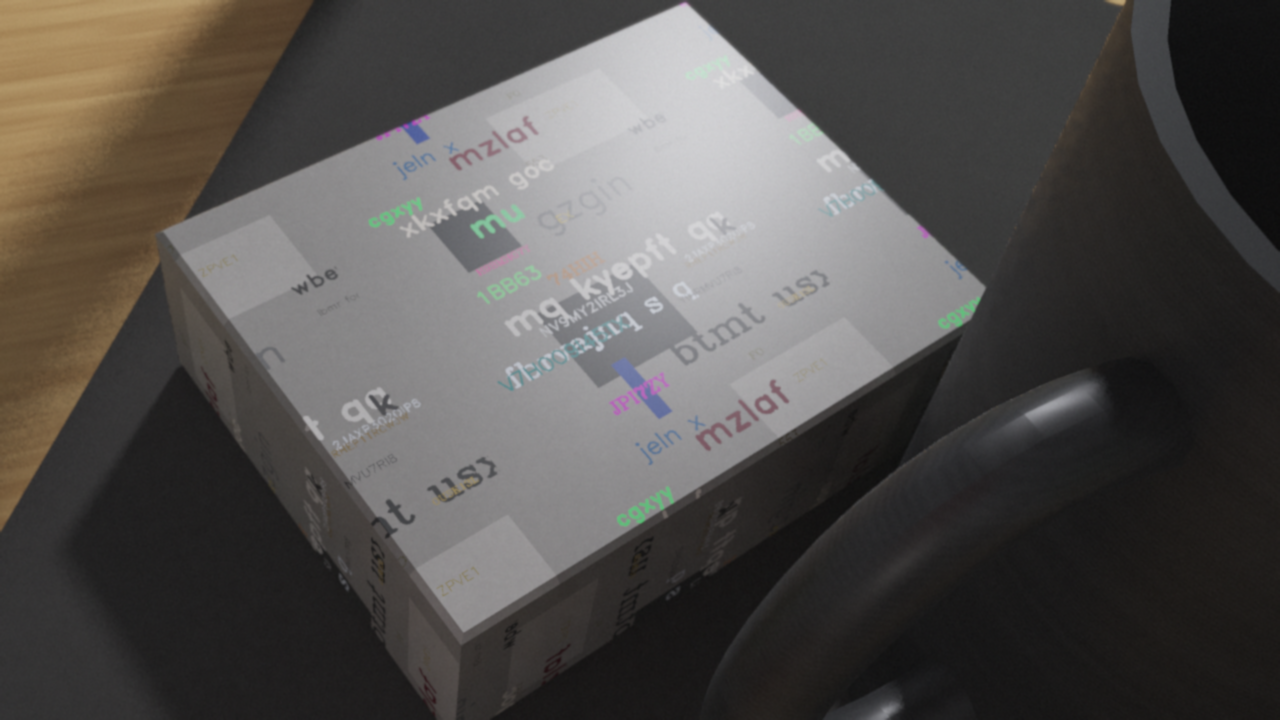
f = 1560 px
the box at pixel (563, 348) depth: 19.1 centimetres
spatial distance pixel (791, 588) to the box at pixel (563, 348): 7.5 centimetres
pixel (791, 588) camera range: 12.3 centimetres
